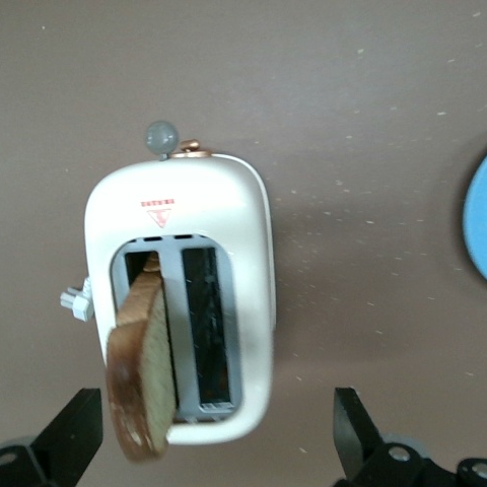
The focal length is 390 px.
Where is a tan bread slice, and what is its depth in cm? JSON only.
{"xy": [140, 367], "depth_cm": 22.2}
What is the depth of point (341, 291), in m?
0.441
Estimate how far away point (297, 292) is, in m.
0.445
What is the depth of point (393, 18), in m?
0.377
